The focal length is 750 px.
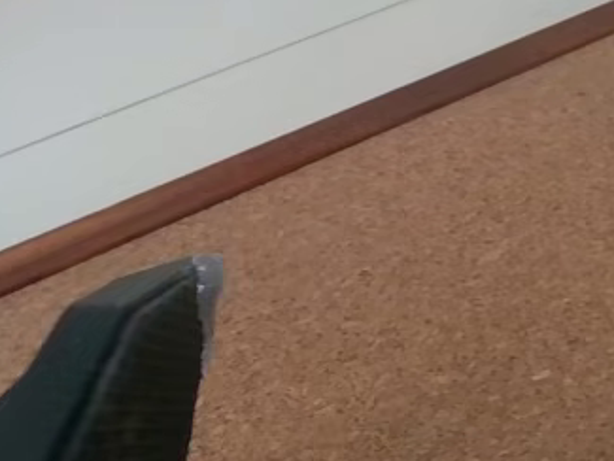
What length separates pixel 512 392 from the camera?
0.166 metres

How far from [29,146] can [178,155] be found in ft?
0.210

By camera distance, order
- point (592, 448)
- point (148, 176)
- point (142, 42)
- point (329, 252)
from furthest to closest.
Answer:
1. point (142, 42)
2. point (148, 176)
3. point (329, 252)
4. point (592, 448)

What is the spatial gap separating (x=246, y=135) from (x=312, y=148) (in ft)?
0.153

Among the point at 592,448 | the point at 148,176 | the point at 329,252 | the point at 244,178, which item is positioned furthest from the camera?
the point at 148,176

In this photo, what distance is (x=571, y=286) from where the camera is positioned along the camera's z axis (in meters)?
0.185

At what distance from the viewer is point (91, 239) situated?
23.3 centimetres

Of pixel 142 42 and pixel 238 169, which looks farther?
pixel 142 42

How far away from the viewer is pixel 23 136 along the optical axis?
312mm

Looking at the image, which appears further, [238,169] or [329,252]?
[238,169]

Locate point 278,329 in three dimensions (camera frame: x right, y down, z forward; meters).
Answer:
(-0.007, 0.025, 0.195)

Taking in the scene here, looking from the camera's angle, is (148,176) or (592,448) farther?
(148,176)

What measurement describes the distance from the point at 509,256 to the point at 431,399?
1.94 inches

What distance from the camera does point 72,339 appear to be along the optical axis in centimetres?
7.7

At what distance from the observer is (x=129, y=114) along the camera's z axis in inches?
12.25

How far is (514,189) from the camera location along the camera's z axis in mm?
216

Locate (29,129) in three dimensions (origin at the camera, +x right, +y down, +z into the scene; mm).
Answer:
(-110, -41, 315)

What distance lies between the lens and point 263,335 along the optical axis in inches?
7.63

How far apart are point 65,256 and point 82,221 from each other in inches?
0.55

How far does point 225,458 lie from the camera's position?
0.557 ft

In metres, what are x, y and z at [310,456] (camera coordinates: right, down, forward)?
(0.001, 0.049, 0.166)

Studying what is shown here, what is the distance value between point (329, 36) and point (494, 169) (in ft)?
0.443

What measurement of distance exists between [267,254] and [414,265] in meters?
0.043
